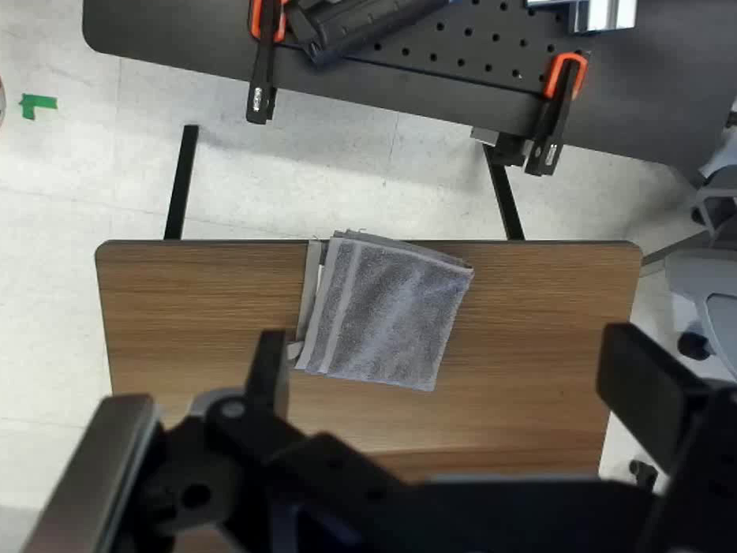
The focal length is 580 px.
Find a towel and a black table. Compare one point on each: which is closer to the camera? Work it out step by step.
Towel: at (391, 312), depth: about 65.8 cm
Black table: at (175, 31), depth: about 56.2 cm
Comparison: 56.2 < 65.8
Closer: black table
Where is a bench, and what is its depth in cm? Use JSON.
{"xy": [521, 356], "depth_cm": 69.7}
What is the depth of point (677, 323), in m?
1.45
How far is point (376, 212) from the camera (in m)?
1.38
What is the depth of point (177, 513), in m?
0.11
